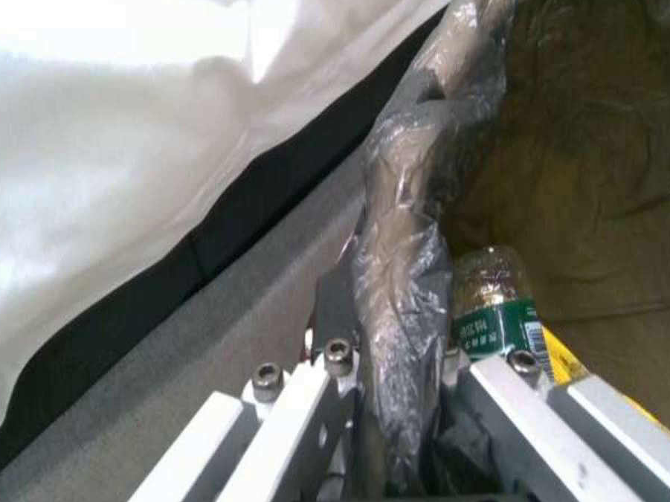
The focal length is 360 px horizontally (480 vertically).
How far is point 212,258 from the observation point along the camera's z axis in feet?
0.960

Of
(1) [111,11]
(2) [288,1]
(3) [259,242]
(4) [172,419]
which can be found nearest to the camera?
(1) [111,11]

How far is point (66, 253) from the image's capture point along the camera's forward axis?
15.5 cm

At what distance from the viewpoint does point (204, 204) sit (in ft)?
0.694

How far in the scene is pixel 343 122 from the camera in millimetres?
355

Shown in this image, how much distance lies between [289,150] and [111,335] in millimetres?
169

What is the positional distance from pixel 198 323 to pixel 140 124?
15.9cm

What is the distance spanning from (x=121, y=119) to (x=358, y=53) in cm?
15.2

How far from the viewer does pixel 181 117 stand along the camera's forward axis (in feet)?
0.542

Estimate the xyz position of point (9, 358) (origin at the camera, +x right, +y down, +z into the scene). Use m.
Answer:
(-0.153, 0.038, 0.169)

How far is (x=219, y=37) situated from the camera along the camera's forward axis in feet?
0.531

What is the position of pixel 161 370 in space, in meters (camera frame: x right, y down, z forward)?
(-0.128, 0.067, 0.268)

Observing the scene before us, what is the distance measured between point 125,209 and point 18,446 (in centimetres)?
15.8

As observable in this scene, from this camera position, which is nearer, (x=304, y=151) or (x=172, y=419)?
(x=172, y=419)

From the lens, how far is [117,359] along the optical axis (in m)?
0.260

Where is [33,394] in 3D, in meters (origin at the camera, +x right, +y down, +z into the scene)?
(-0.180, 0.064, 0.216)

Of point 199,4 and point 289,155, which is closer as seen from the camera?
point 199,4

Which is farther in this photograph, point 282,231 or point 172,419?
point 282,231

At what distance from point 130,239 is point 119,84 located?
5.9cm

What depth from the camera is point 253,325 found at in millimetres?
297

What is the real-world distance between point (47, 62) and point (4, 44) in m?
0.011

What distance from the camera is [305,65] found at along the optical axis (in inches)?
8.08

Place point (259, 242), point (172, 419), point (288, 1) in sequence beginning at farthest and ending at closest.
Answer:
point (259, 242) > point (172, 419) > point (288, 1)
